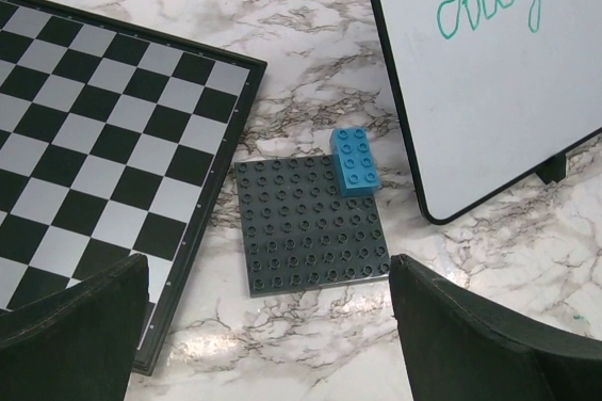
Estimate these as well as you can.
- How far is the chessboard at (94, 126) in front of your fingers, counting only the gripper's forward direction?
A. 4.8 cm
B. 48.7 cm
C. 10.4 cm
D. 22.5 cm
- D.
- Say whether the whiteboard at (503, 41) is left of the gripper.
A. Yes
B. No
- B.
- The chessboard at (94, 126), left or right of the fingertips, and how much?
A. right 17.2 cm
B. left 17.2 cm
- B.
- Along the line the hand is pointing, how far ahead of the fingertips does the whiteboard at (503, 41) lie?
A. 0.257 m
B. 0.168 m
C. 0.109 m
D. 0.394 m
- A.
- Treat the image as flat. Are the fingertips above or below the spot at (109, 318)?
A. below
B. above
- B.
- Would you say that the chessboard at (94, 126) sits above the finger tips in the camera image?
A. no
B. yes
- B.
